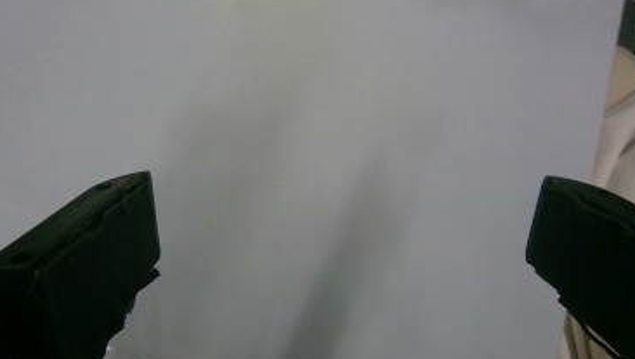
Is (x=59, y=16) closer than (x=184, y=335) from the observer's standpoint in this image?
No

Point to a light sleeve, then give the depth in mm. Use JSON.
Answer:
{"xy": [634, 122], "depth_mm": 270}

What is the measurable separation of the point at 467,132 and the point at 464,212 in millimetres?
49

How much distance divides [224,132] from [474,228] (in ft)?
0.489

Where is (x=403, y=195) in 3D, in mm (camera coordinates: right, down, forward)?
(47, 9, 210)

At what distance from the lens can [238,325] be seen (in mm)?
184

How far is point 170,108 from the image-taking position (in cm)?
21.9

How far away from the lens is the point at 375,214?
0.675ft

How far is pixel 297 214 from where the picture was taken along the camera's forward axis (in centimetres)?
20.3

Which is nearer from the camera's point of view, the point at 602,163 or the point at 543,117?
the point at 543,117

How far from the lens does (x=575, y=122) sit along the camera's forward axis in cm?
23.0

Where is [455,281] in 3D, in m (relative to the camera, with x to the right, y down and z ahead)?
(0.071, 0.053, 0.197)

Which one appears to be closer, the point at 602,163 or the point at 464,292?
the point at 464,292

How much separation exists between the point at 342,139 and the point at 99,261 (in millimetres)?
165

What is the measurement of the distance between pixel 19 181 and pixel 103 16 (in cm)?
11.6

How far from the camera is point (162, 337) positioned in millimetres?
181

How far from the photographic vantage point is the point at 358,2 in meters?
0.250

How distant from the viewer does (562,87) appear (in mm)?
237
